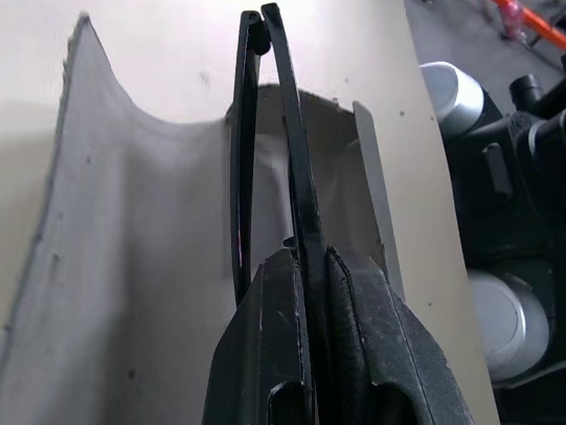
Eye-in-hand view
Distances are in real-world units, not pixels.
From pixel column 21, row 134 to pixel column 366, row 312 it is 12.4 cm.
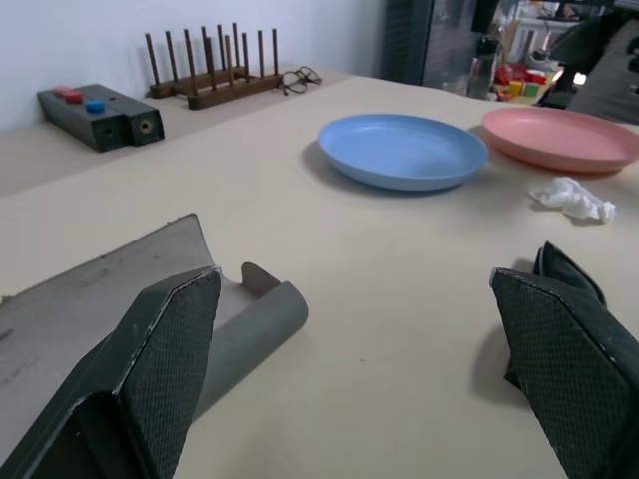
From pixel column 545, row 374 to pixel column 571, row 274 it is 23.1 cm.
